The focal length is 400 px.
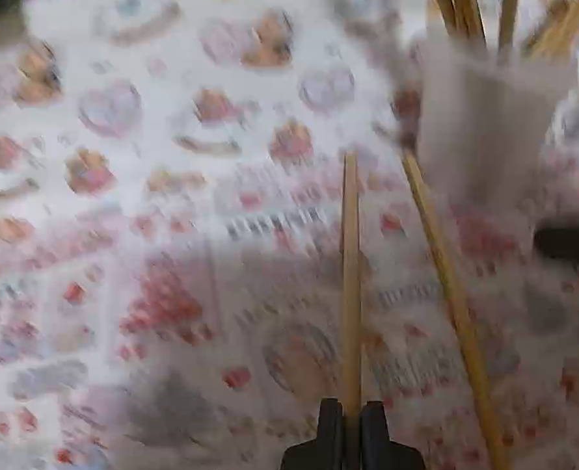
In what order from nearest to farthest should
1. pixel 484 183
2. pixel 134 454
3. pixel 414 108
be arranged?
1. pixel 134 454
2. pixel 484 183
3. pixel 414 108

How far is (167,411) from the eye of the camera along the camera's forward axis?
140 millimetres

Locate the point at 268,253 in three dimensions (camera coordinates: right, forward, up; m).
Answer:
(-0.011, 0.204, -0.009)

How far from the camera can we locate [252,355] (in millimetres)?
159

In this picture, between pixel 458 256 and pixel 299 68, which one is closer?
pixel 458 256

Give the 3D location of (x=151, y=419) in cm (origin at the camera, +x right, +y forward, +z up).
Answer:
(-5.6, 13.8, -6.9)

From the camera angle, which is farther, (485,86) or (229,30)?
(229,30)

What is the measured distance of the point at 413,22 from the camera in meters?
0.23

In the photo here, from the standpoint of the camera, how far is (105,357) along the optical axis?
0.525ft

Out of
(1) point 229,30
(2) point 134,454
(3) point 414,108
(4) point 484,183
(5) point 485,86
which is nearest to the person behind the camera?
(2) point 134,454

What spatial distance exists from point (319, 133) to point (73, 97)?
0.521 ft

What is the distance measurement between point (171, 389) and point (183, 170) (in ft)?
0.48

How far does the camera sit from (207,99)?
0.740 feet

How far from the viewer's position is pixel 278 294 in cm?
18.3

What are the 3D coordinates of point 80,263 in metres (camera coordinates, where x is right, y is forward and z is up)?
(-0.120, 0.207, -0.011)

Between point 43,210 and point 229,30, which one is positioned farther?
point 43,210

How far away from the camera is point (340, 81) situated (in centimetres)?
24.4

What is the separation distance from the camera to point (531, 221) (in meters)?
0.22

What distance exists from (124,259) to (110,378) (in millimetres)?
73

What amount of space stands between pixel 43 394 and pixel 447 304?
0.19 meters

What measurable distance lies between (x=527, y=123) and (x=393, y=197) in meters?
0.09

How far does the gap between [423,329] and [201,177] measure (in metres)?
0.17

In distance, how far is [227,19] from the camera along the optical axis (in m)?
0.20
